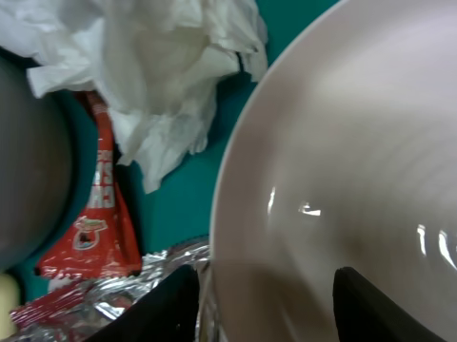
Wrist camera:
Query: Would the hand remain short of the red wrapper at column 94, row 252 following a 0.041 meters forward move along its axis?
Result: No
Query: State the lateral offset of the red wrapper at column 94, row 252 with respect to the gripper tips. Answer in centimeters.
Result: 6.6 centimeters left
